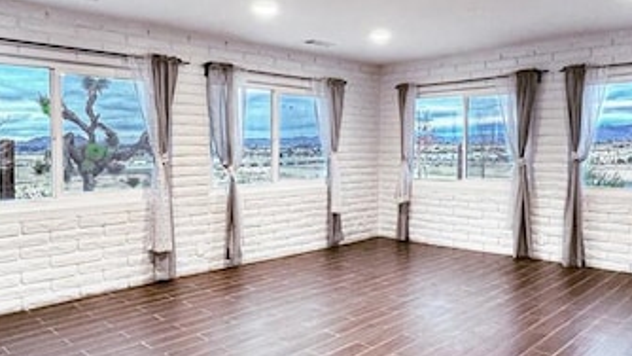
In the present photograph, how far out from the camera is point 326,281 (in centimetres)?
519

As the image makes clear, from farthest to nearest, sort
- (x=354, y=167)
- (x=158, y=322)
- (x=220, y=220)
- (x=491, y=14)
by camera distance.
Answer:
(x=354, y=167)
(x=220, y=220)
(x=491, y=14)
(x=158, y=322)

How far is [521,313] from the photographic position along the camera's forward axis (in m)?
3.96

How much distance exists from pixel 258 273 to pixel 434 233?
267cm

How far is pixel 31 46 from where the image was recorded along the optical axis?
470cm

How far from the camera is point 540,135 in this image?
593 centimetres

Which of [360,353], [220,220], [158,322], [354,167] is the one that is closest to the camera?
[360,353]

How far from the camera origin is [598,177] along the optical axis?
5521mm

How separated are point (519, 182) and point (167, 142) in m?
3.81

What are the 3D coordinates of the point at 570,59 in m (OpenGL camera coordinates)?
(2.75, 1.26, -5.70)

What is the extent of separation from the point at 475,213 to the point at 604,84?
2.09 metres

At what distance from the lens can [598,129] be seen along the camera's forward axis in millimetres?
5522

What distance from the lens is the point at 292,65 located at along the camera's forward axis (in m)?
6.65

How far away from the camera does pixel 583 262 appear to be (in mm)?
5483

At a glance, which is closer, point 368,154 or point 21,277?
point 21,277

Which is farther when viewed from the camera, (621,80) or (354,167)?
(354,167)

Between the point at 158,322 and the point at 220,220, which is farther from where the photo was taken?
the point at 220,220

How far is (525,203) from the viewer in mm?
5936

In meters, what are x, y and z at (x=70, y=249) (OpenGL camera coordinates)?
(-2.11, -0.64, -4.83)

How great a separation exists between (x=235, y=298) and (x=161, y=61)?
235 cm

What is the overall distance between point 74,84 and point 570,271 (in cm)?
508

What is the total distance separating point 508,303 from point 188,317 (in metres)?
2.56

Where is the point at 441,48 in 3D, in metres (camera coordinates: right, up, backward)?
(1.50, 1.50, -6.36)
